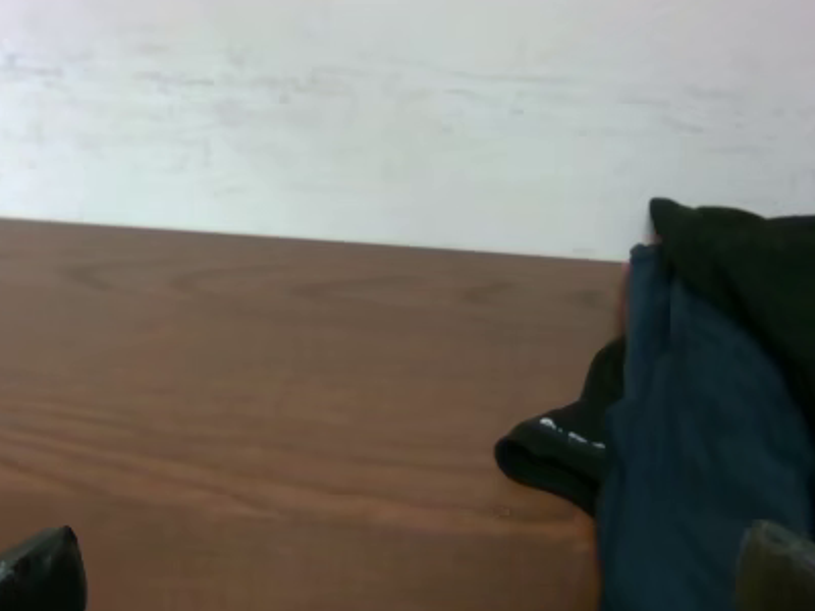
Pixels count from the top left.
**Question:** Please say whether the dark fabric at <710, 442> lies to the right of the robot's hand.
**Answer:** yes

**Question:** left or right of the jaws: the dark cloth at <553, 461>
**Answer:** right

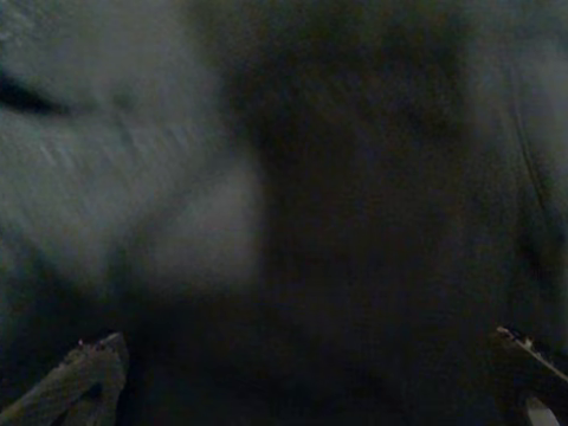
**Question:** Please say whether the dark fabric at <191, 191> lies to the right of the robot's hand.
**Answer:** no

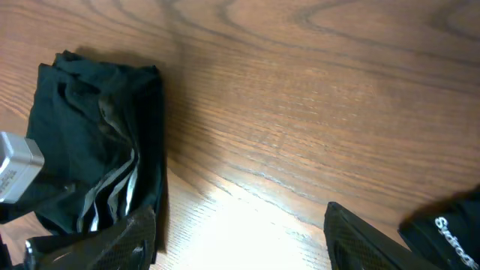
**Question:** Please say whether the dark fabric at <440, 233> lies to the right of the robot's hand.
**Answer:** yes

